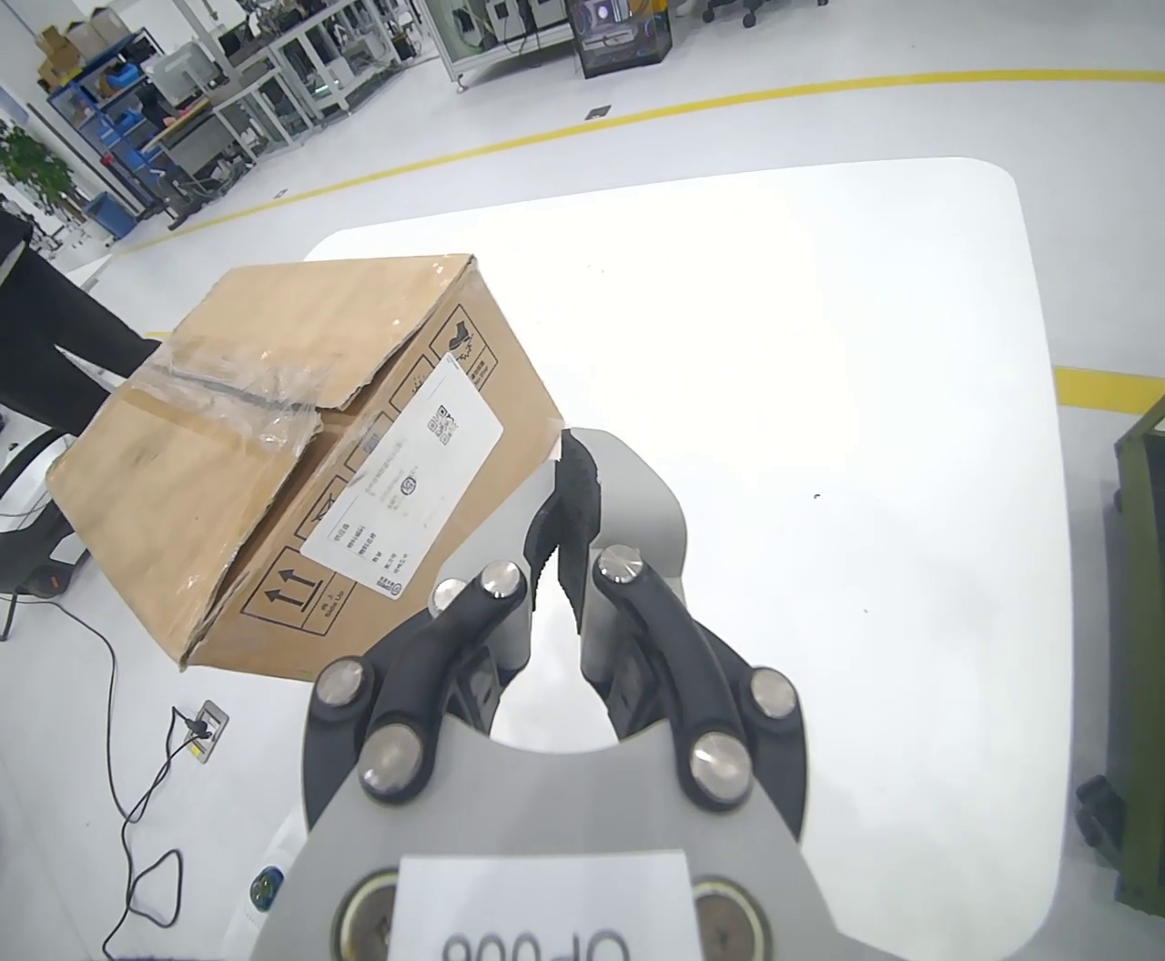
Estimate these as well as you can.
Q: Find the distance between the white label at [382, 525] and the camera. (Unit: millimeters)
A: 229
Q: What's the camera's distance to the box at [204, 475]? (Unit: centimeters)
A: 22.6
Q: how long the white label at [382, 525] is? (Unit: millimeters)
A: 122
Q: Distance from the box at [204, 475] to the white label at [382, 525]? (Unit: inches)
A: 3.8
